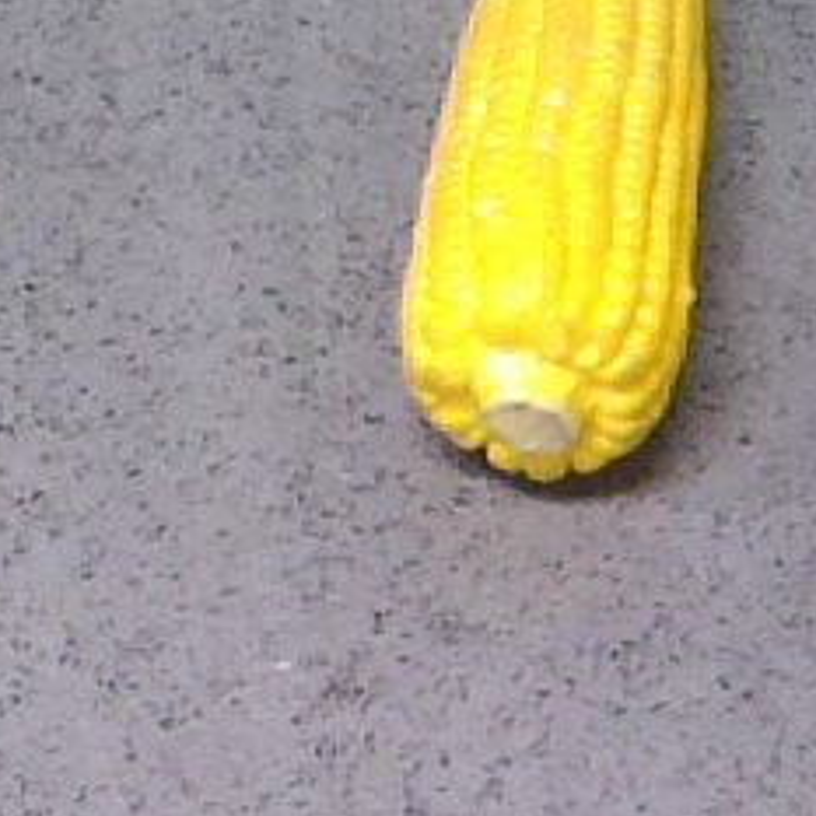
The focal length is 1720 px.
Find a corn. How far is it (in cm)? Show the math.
Position in the image: (548, 281)
Edges: (441, 133), (698, 165)
Size in the image = √((698 - 441)² + (165 - 133)²) = 259 px
Physical size ≈ 4.7 cm
Depth = focal length × physical size / size in the image = 1720 × 4.7 / 259 = 31.2 cm
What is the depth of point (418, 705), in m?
0.298
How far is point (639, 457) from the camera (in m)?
0.327
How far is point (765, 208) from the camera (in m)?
0.362
